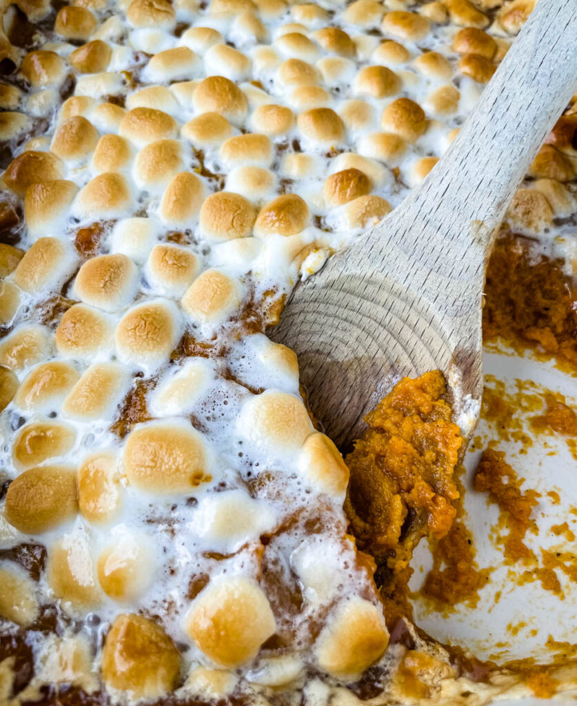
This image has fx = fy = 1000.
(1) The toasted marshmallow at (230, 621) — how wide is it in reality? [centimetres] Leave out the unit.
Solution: 1.6
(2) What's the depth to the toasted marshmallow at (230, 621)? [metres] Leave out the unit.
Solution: 0.181
